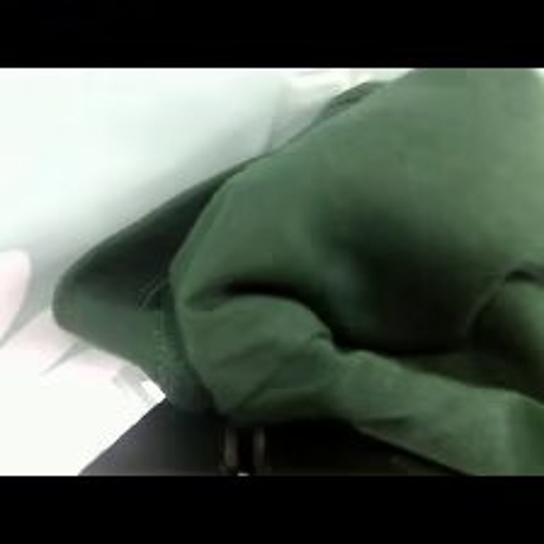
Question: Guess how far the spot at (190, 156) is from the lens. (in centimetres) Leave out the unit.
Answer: 15.8

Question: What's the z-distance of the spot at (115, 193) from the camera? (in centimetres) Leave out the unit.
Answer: 15.0

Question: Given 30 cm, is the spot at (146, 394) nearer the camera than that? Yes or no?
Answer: Yes

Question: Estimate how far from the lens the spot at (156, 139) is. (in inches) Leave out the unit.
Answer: 5.9

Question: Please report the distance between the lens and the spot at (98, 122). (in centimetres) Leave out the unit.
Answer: 14.0

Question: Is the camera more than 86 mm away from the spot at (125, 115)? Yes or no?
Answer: Yes

